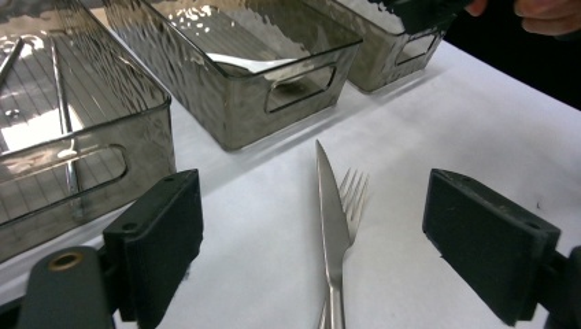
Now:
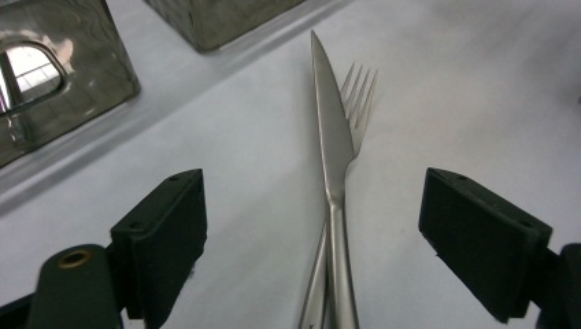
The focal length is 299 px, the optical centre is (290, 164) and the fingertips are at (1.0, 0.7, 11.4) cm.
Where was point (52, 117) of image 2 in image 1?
[105, 198]
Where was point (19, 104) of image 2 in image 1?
[83, 190]
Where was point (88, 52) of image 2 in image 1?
[148, 152]
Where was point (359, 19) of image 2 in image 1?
[354, 131]
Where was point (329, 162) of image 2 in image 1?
[329, 248]
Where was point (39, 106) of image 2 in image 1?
[99, 190]
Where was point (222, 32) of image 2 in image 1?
[246, 136]
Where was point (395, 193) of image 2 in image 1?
[385, 279]
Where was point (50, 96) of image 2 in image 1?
[111, 182]
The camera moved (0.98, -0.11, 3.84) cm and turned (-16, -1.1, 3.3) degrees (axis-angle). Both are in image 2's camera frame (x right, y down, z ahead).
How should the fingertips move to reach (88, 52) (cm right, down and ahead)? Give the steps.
In image 1: (148, 152)
Lens distortion: small
Corrected for the turn = (148, 152) rotated by (16, 1.1, -3.3) degrees = (145, 74)
Parallax in x = 145 - 88 = 57 px
Pixels from centre = 145 - 290 = -145 px
Depth = (focal length · move right - pixels from centre · move ahead) / parallax = (299 · 0.98 - (-145) · 3.84) / 57 = (293.02 - (-556.8)) / 57 = 849.82 / 57 = 14.9 cm
Right of the camera ≈ -10.2 cm
Down from the camera ≈ -5.7 cm
Offset = (right, down, depth) - fingertips = (-10.2, -5.7, 14.9) - (1.0, 0.7, 11.4) = (-11.2, -6.4, 3.5) cm
Between the fingers? no
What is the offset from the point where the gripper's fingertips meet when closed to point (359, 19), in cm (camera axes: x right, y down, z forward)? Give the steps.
In image 1: (354, 131)
Lens distortion: small
Corrected for the turn = (354, 131) rotated by (16, 1.1, -3.3) degrees = (360, 37)
Parallax in y = 37 - 19 = 18 px
Pixels from centre = 37 - 164 = -127 px
Depth = (focal length · move down - pixels from centre · move ahead) / parallax = (299 · (-0.11) - (-127) · 3.84) / 18 = (-32.89 - (-487.68)) / 18 = 454.79 / 18 = 25.3 cm
Right of the camera = (x - centre x) · depth / focal length = (359 - 290) · 25.3 / 299 = 5.8 cm
Down from the camera = (y - centre y) · depth / focal length = (19 - 164) · 25.3 / 299 = -12.3 cm
Offset = (right, down, depth) - fingertips = (5.8, -12.3, 25.3) - (1.0, 0.7, 11.4) = (4.8, -13.0, 13.9) cm
Between the fingers? no
